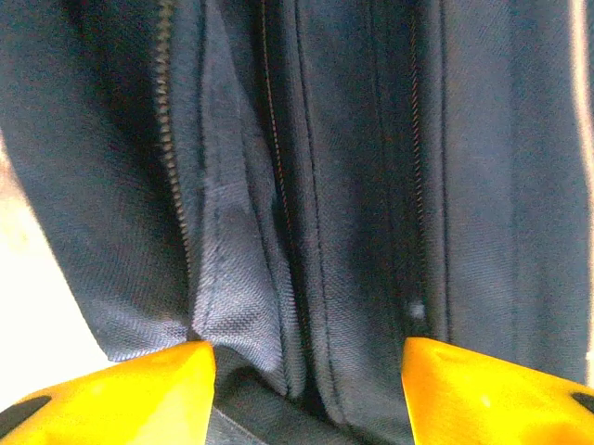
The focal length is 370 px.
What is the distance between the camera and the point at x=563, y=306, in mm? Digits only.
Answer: 111
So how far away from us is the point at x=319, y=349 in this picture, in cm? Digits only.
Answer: 10.2
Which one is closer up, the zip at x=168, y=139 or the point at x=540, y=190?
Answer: zip at x=168, y=139
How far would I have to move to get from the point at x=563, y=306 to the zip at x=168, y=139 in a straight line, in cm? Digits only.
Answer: 12.2
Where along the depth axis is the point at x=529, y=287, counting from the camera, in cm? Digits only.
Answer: 11.1
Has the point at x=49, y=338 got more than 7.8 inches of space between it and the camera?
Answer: No
